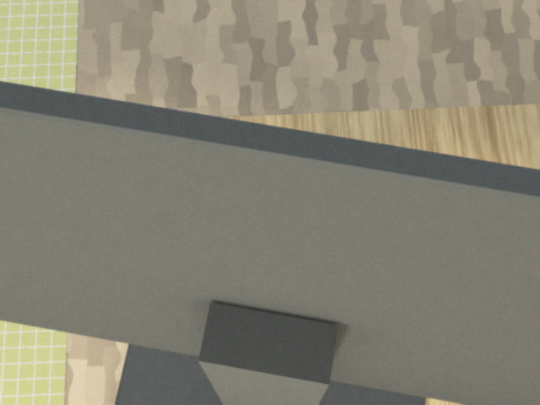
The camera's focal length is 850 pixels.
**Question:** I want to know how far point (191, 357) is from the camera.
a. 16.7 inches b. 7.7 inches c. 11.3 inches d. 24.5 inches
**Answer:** d

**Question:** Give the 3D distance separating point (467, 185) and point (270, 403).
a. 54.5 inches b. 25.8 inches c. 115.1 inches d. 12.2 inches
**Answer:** d

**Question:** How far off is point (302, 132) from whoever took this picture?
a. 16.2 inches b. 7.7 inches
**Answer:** b

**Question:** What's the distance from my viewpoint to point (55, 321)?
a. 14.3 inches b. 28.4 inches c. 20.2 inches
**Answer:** c

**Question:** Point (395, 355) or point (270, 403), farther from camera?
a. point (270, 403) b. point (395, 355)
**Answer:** a

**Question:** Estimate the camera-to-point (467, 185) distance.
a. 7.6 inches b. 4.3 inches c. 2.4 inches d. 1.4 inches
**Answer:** a

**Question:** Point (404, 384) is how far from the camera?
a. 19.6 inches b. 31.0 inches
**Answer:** a

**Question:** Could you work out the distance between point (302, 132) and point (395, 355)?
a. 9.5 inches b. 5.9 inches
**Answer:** a

